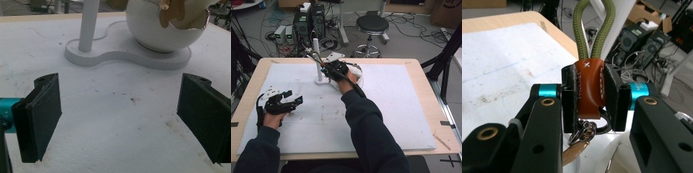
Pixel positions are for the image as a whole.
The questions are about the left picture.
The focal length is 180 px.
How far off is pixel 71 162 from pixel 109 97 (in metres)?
0.10

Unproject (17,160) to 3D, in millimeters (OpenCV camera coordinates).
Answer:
(-80, 60, 144)

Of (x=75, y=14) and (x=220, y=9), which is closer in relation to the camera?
(x=75, y=14)

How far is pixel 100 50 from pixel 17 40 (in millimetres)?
132

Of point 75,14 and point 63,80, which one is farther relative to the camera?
point 75,14

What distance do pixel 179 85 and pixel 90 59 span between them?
14.1cm

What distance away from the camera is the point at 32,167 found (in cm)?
14.3

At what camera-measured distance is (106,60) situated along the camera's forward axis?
0.29m

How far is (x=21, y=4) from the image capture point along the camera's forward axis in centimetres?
198.7

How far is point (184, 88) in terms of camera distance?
4.55 inches

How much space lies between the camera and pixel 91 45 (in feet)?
0.90

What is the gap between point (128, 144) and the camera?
18.2 centimetres

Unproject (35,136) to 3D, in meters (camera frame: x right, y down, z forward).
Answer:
(-0.033, 0.020, 0.072)

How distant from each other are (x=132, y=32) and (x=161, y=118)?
161mm

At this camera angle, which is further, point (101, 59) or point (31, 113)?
point (101, 59)

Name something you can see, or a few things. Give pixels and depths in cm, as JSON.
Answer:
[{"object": "bowl", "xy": [161, 29], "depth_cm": 27.3}]

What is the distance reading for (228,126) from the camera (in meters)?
0.08

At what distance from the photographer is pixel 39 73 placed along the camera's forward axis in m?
0.23
